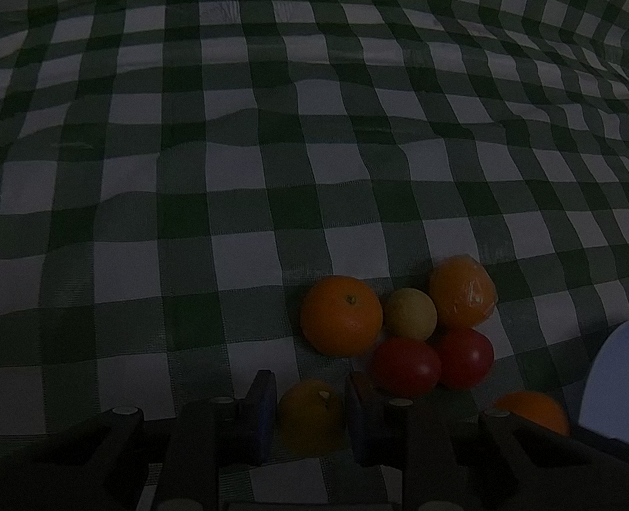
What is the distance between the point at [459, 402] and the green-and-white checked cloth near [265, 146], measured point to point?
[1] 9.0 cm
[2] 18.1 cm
2
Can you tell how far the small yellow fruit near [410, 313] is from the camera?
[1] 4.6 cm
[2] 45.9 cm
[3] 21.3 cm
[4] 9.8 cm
3
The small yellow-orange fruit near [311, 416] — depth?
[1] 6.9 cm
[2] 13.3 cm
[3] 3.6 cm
2
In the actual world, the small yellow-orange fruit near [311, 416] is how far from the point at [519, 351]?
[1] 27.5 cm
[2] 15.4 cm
2
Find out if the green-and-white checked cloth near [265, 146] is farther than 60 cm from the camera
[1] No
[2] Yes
1
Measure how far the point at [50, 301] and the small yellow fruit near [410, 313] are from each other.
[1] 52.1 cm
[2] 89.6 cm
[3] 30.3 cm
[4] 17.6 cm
4
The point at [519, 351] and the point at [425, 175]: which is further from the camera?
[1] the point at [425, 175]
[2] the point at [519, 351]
1
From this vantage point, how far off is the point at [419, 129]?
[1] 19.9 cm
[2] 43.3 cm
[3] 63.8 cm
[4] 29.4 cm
4
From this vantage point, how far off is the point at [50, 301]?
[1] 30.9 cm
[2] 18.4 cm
2
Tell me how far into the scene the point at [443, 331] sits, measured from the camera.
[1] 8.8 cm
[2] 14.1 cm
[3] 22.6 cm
3
